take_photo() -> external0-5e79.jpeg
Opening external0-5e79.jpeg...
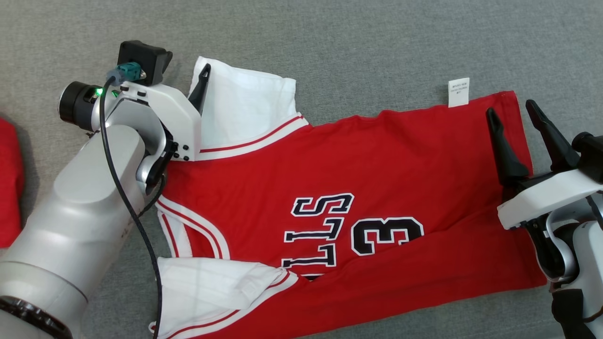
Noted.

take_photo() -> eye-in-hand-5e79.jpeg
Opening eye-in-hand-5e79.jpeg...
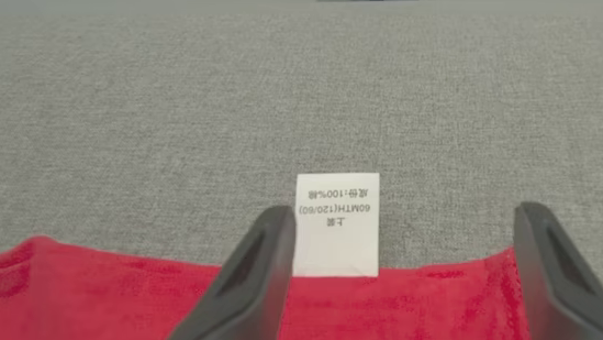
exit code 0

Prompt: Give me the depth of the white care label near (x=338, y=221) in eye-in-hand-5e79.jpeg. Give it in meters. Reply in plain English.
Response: I'd estimate 0.170 meters.

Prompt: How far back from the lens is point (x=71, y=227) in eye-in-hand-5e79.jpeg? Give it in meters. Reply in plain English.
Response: Somewhere near 0.201 meters.

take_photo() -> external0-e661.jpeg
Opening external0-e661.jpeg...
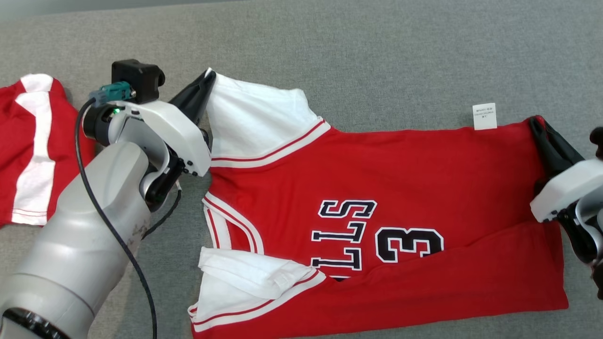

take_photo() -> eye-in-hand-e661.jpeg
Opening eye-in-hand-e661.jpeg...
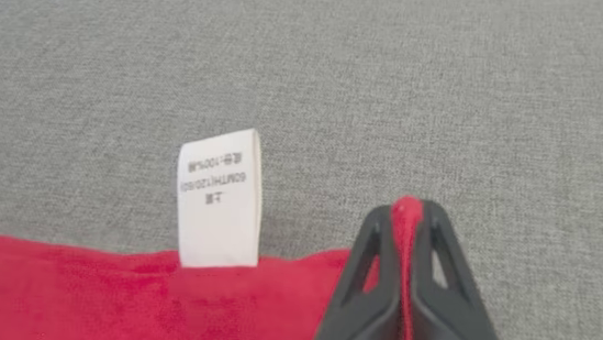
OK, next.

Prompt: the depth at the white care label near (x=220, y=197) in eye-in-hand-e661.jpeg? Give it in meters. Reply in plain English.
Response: About 0.134 meters from the camera.

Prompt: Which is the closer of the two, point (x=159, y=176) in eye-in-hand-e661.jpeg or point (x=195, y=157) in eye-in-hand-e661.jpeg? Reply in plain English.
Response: It looks like point (x=195, y=157) in eye-in-hand-e661.jpeg is nearer.

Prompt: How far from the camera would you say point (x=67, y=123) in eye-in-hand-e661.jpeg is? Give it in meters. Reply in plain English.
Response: Estimated at 0.207 meters.

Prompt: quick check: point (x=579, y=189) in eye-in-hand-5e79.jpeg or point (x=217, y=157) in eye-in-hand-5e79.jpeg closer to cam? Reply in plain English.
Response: Should be point (x=579, y=189) in eye-in-hand-5e79.jpeg.

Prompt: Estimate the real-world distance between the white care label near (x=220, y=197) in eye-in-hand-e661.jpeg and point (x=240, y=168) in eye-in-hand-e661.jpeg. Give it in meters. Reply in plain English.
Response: 0.009 meters or so.

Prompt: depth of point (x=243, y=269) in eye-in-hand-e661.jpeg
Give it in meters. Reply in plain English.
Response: About 0.134 meters from the camera.

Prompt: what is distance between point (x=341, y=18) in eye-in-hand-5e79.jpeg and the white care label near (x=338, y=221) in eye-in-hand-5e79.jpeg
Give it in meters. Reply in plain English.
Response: Straight line: 0.168 meters.

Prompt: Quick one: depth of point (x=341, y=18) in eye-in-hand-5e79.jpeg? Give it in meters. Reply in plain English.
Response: 0.305 meters, roughly.

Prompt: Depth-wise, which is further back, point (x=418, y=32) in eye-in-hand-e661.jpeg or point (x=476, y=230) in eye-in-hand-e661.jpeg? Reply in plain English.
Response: Farther: point (x=418, y=32) in eye-in-hand-e661.jpeg

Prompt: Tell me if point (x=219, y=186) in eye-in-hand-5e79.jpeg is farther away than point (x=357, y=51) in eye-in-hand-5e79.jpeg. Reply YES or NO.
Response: NO

